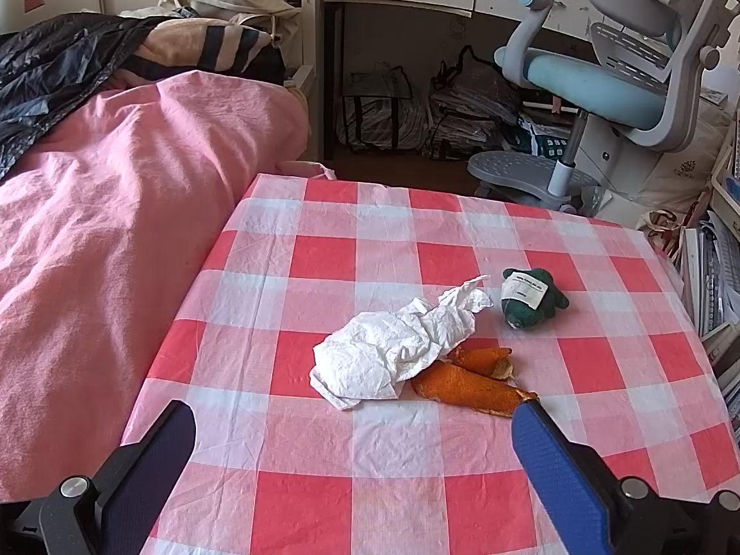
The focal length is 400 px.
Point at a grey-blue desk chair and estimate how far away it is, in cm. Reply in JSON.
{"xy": [623, 70], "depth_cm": 50.7}
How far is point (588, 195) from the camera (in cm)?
83.2
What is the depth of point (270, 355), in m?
0.27
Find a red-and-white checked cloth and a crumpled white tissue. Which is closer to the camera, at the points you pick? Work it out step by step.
Red-and-white checked cloth: pixel (386, 518), depth ≈ 19.7 cm
Crumpled white tissue: pixel (396, 345), depth ≈ 25.3 cm
Depths: 19.7 < 25.3
Closer: red-and-white checked cloth
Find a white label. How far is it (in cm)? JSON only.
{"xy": [530, 297], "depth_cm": 28.8}
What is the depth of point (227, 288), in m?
0.31
